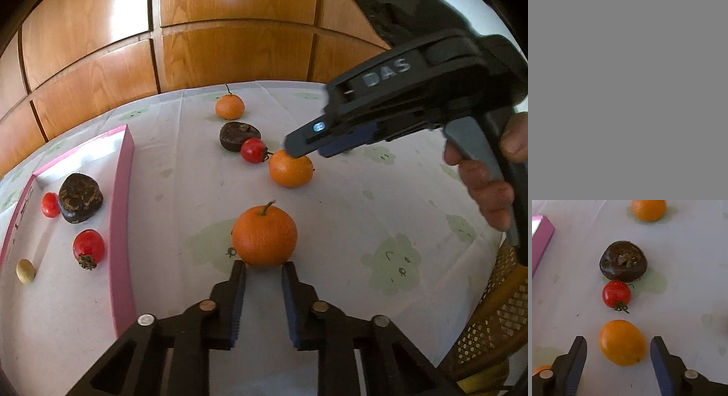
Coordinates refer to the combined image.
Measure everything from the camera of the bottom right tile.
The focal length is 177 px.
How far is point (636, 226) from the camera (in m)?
0.20
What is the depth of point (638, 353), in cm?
13.0
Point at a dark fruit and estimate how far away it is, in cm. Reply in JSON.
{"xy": [623, 261], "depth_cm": 16.2}
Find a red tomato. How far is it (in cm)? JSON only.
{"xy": [616, 294], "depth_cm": 15.4}
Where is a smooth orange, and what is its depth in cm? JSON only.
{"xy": [623, 342], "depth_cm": 12.8}
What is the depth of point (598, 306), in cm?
17.6
